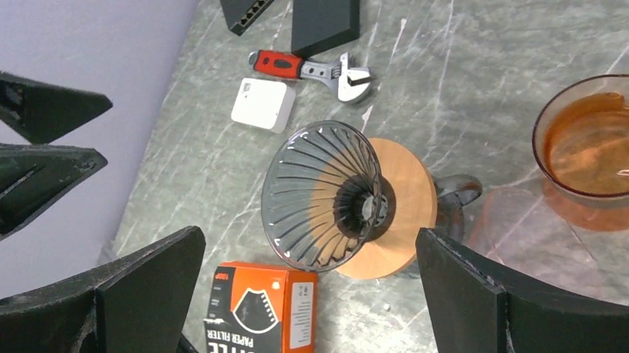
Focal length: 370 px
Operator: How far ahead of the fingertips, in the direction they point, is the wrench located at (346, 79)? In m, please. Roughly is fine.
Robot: 0.33 m.
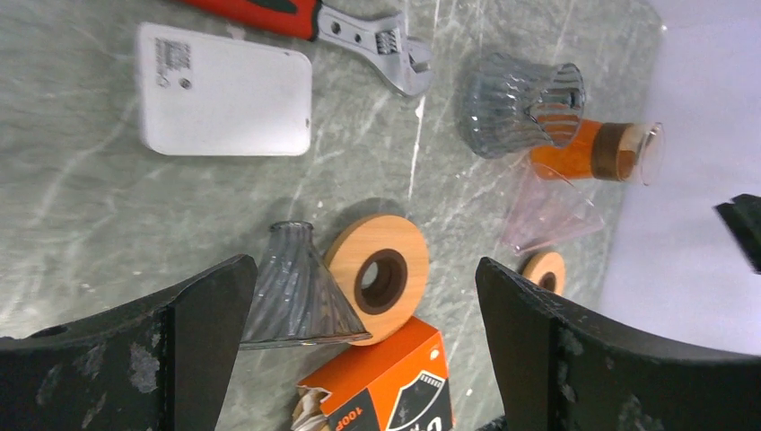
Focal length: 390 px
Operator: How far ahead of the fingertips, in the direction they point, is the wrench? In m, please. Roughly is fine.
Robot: 0.19 m.
